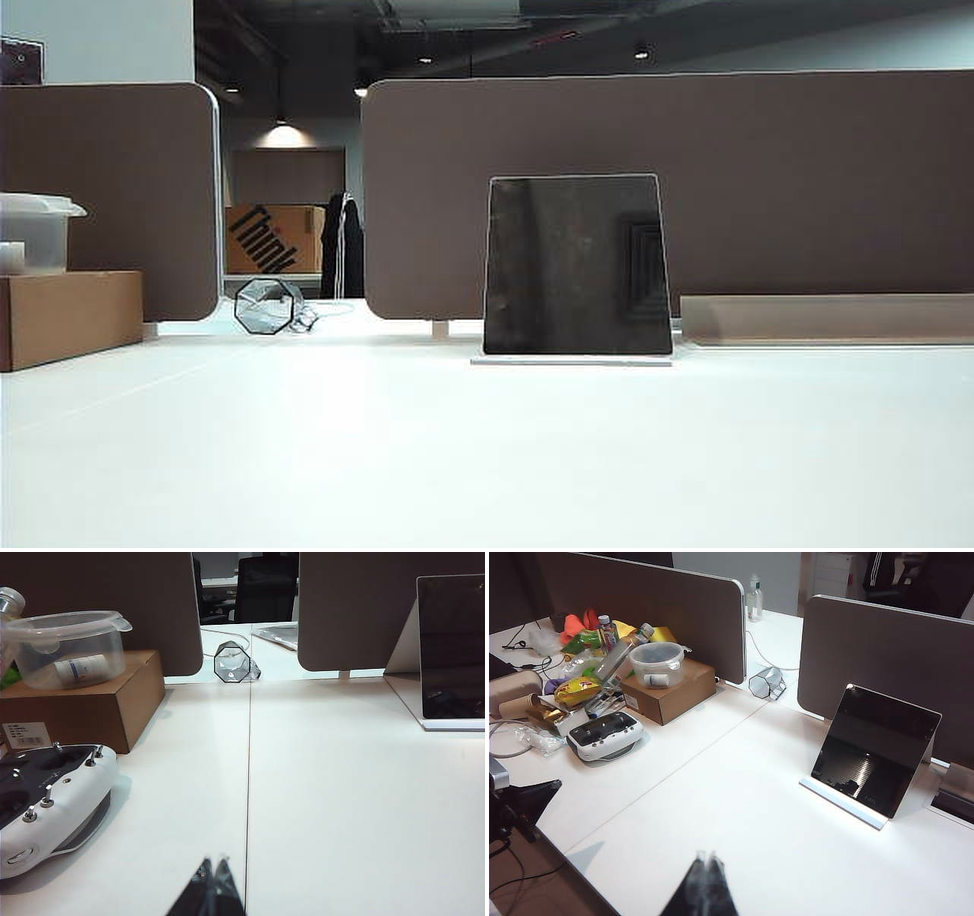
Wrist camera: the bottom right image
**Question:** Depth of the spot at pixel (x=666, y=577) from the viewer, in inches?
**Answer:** Approximately 42.0 in.

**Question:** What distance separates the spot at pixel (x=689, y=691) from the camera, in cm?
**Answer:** Roughly 103.0 cm from the viewpoint.

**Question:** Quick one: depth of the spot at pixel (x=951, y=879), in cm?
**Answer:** The camera is 60.3 cm from the spot at pixel (x=951, y=879).

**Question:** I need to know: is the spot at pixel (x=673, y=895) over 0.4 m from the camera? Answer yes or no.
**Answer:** yes

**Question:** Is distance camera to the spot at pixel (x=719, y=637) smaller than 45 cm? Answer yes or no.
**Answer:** no

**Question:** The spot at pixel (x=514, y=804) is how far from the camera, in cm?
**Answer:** Its depth is about 52.5 cm.

